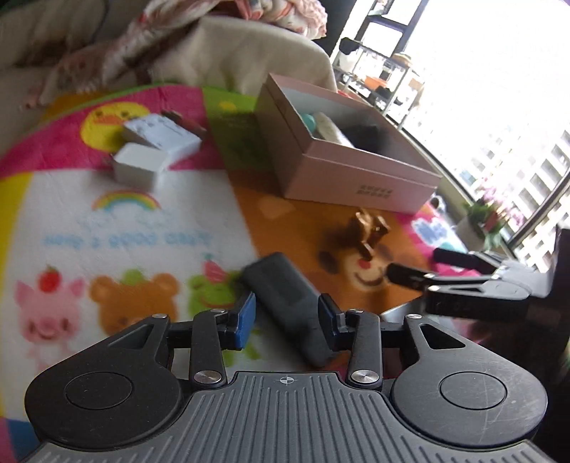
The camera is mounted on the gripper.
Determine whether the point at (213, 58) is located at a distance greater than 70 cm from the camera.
No
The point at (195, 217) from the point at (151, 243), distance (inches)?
Around 1.7 in
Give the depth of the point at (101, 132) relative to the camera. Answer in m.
Around 0.220 m
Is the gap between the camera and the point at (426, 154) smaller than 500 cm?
Yes
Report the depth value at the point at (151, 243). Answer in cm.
Around 16.8 cm
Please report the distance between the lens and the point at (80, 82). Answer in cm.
Around 31.7 cm
